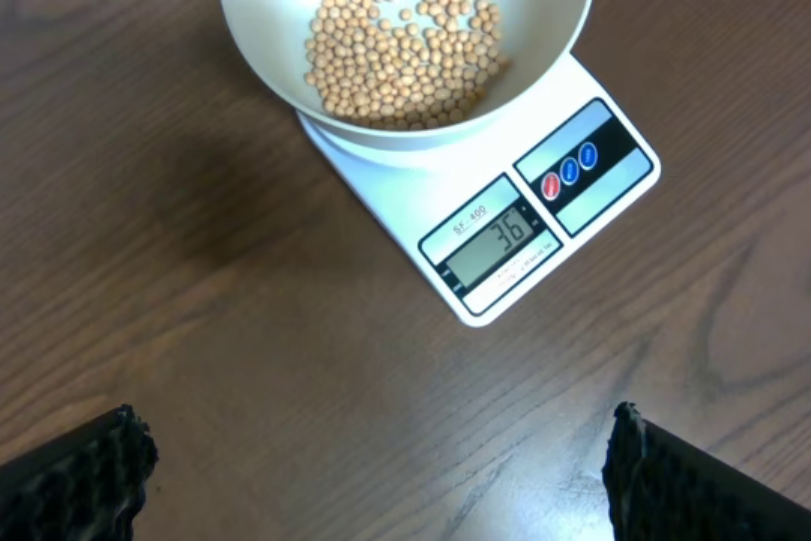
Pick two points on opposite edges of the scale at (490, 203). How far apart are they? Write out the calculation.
True size ≈ 15.3 cm
Opposite edges: (385, 226), (580, 64)
Size in pixels = sqrt((580 - 385)^2 + (226 - 64)^2) = 254 px
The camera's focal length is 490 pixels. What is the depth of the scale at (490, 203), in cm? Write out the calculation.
Distance from the camera = focal length * true size / size in pixels = 490 * 15.3 / 254 = 29.5 cm
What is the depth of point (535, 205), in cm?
28.7
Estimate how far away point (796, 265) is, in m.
0.291
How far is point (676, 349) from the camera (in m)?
0.288
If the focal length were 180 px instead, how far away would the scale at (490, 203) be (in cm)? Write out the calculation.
Distance from the camera = focal length * true size / size in pixels = 180 * 15.3 / 254 = 10.8 cm
